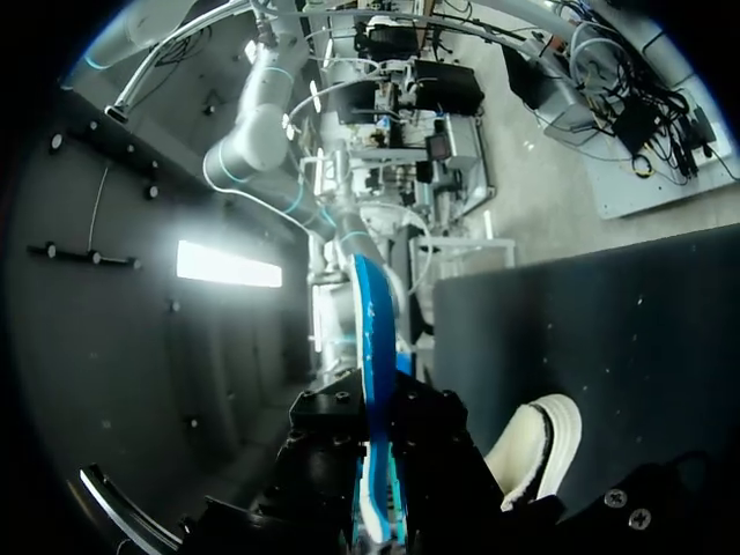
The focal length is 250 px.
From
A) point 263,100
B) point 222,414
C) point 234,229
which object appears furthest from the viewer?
point 234,229

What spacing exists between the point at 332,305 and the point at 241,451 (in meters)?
3.652

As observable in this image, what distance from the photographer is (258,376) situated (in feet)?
11.572

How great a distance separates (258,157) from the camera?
371 millimetres

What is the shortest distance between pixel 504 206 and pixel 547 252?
21.59 inches

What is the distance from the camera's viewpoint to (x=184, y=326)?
2.131 meters

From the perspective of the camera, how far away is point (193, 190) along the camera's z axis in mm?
2191

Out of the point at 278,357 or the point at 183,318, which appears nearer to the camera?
the point at 183,318

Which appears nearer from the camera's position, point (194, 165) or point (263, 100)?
point (263, 100)

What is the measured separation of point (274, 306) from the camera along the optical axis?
4405mm

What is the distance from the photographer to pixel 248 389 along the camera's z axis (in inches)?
124.42

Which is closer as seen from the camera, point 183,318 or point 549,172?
point 549,172

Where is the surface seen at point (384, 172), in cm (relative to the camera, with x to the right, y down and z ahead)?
(11.9, -167.6, 341.4)

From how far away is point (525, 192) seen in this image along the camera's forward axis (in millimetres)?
1186

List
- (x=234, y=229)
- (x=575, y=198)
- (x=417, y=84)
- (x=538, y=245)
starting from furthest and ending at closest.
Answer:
1. (x=234, y=229)
2. (x=417, y=84)
3. (x=538, y=245)
4. (x=575, y=198)

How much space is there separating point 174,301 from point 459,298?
9.275 feet

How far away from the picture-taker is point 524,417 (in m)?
0.185

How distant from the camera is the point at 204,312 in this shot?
8.227ft

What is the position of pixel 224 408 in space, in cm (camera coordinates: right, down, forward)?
(-204.1, 167.4, 251.6)

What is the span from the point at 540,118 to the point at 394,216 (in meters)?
3.679

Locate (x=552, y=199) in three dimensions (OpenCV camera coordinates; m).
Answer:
(0.895, -0.433, 0.957)

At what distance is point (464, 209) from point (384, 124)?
44.83 inches

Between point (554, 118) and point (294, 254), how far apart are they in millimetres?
4962
